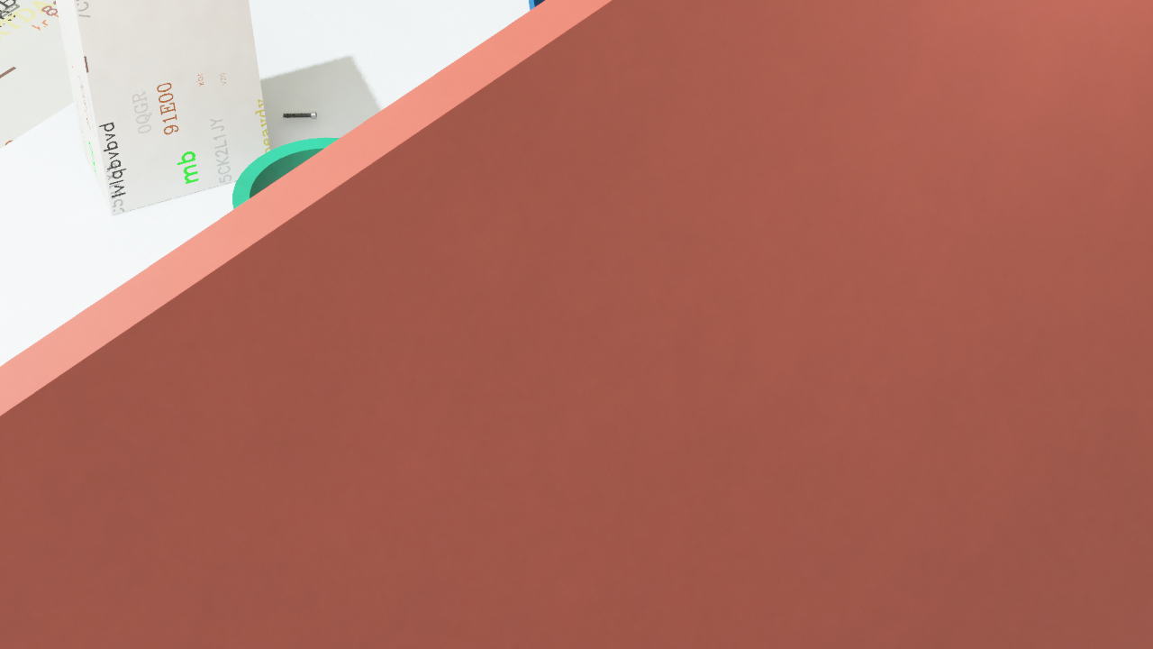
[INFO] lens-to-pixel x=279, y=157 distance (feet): 7
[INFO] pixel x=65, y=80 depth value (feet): 12
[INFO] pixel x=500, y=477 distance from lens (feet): 5
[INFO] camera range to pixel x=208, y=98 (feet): 8
